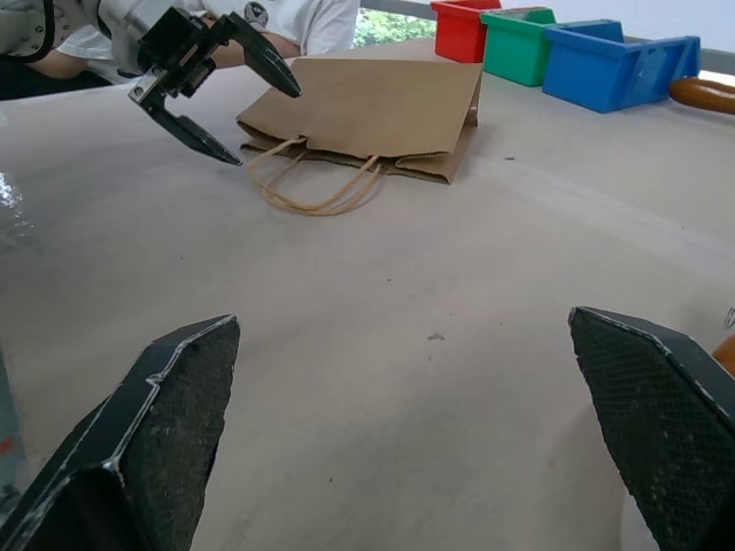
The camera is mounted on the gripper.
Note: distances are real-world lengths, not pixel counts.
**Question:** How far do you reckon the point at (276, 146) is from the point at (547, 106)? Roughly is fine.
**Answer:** Around 0.32m.

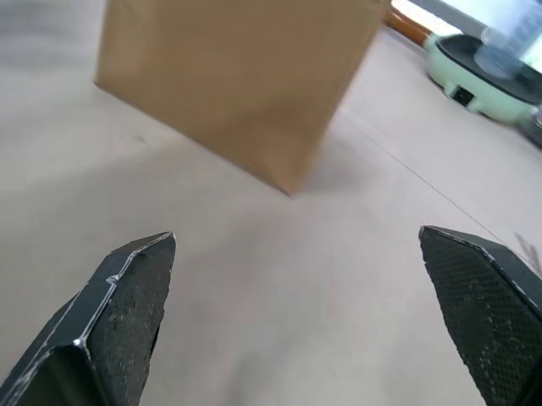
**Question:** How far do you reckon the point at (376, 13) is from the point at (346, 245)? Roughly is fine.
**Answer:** Around 0.15m.

